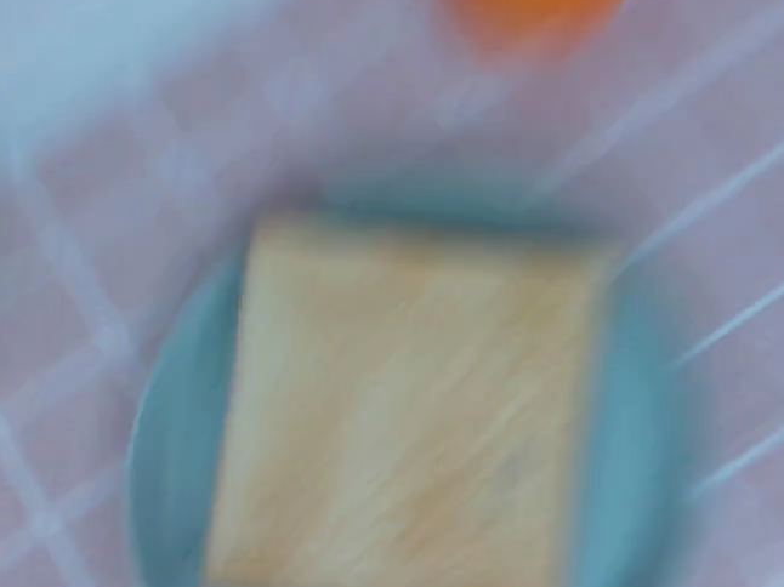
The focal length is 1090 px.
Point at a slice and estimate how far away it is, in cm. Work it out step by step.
Position in the image: (396, 479)
Endpoints: (232, 393), (580, 443)
Span in the image = sqrt((580 - 232)^2 + (443 - 393)^2) = 352 px
Actual span ≈ 11.0 cm
Depth = focal length * actual span / span in the image = 1090 * 11.0 / 352 = 34.1 cm
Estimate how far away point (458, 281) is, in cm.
34.6
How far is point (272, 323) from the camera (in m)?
0.343
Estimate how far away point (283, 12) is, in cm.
43.9
